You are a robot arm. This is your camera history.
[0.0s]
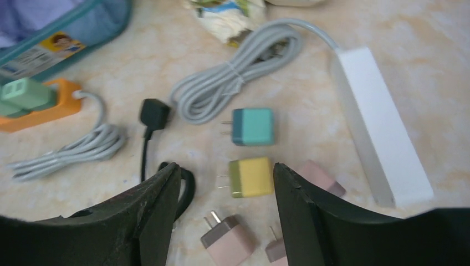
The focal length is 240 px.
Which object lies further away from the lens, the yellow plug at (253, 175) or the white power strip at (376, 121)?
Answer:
That's the yellow plug.
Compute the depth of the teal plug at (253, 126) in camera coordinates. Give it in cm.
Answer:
Around 27.0 cm.
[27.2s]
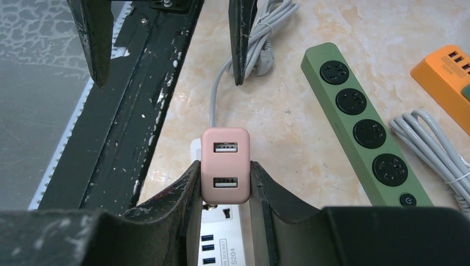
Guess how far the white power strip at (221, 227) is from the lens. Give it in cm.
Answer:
Somewhere near 25.0 cm.
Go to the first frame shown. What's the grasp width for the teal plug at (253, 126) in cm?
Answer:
Just about 4.7 cm.
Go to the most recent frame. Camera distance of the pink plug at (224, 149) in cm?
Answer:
12.5 cm, roughly.
